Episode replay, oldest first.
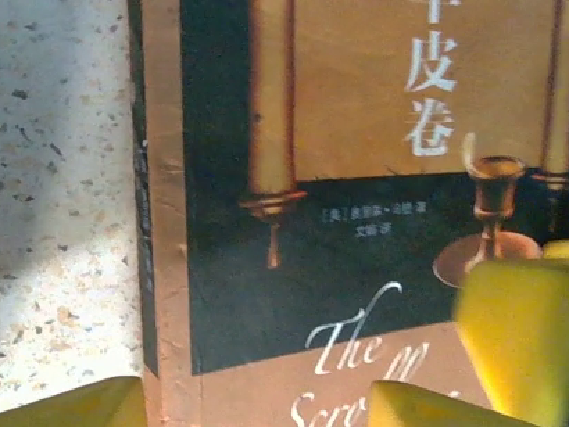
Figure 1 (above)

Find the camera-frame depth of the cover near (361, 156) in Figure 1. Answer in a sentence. The camera sees the cover near (361, 156) in Figure 1 at a depth of 5 in.
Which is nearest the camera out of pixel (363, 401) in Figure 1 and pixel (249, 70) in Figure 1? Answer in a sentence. Of pixel (363, 401) in Figure 1 and pixel (249, 70) in Figure 1, the camera is closer to pixel (249, 70) in Figure 1.
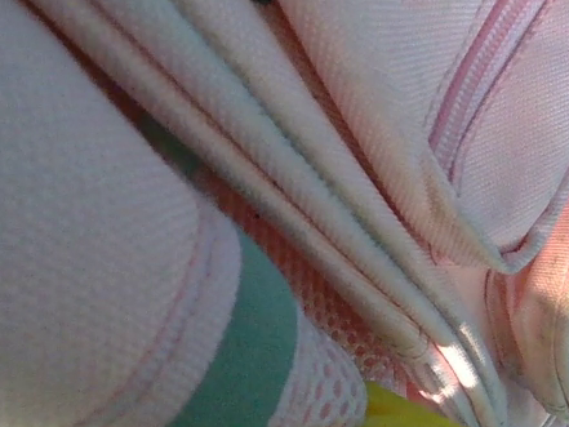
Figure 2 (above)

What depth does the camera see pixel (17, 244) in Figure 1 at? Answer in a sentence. In camera coordinates, pixel (17, 244) in Figure 1 has a depth of 4 in.
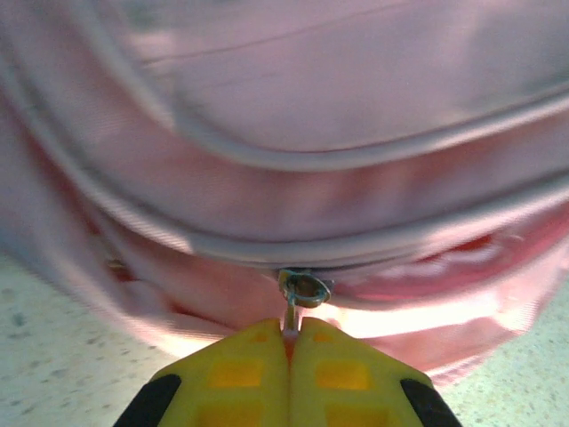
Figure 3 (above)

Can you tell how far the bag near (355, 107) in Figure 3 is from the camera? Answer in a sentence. The camera is separated from the bag near (355, 107) in Figure 3 by 4 in.
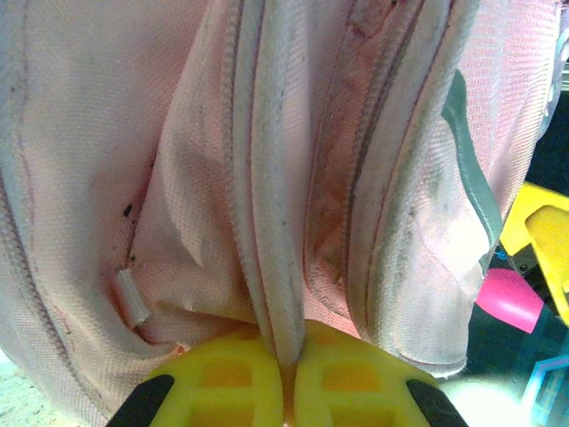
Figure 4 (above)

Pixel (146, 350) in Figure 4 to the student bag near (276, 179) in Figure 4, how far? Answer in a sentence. Pixel (146, 350) in Figure 4 and the student bag near (276, 179) in Figure 4 sit about 2 in from each other.
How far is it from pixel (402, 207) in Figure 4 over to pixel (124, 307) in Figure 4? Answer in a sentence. The straight-line distance between pixel (402, 207) in Figure 4 and pixel (124, 307) in Figure 4 is 3 in.
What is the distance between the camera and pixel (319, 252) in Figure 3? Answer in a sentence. The camera's distance to pixel (319, 252) in Figure 3 comes out to 4 in.
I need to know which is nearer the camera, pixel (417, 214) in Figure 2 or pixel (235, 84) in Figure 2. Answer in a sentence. Between pixel (417, 214) in Figure 2 and pixel (235, 84) in Figure 2, the lens is nearest to pixel (235, 84) in Figure 2.
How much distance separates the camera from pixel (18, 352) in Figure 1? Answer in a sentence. Measured from the camera, pixel (18, 352) in Figure 1 is 5 in away.
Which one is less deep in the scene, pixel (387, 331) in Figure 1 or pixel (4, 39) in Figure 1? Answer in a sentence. Of pixel (387, 331) in Figure 1 and pixel (4, 39) in Figure 1, the camera is closer to pixel (4, 39) in Figure 1.
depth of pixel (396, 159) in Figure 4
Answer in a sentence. Seen from the camera, pixel (396, 159) in Figure 4 lies at a depth of 3 in.
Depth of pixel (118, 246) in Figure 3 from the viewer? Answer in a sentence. The estimated depth of pixel (118, 246) in Figure 3 from the camera is 5 in.
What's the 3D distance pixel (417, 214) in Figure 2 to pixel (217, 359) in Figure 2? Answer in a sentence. Pixel (417, 214) in Figure 2 and pixel (217, 359) in Figure 2 sit about 2 in from each other.
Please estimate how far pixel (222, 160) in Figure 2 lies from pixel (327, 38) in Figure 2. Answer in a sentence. In the real scene, pixel (222, 160) in Figure 2 and pixel (327, 38) in Figure 2 are separated by 1 in, point to point.
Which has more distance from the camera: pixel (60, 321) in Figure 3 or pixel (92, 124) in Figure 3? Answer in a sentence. Of pixel (92, 124) in Figure 3 and pixel (60, 321) in Figure 3, the one sitting further away is pixel (60, 321) in Figure 3.
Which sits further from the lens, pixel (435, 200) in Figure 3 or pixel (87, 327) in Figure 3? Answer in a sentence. Of pixel (87, 327) in Figure 3 and pixel (435, 200) in Figure 3, the one with the larger depth is pixel (87, 327) in Figure 3.
